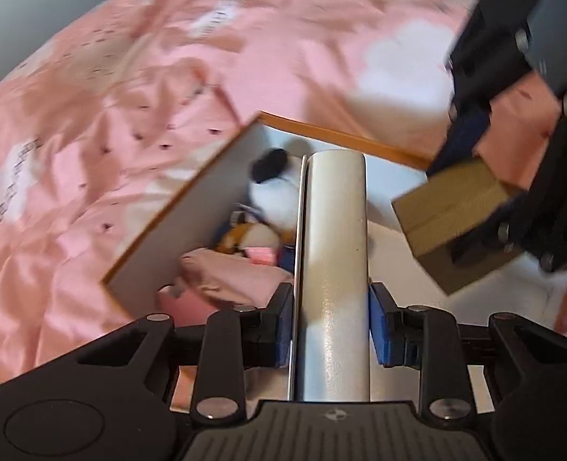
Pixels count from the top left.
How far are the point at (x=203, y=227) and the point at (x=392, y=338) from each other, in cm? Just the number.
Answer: 27.4
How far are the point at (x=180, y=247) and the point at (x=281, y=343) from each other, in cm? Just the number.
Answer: 24.8
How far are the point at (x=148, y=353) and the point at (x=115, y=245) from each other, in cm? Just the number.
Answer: 35.5
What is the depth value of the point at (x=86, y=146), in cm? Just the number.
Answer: 53.0
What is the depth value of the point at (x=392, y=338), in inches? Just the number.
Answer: 4.3
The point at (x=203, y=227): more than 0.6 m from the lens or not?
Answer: no
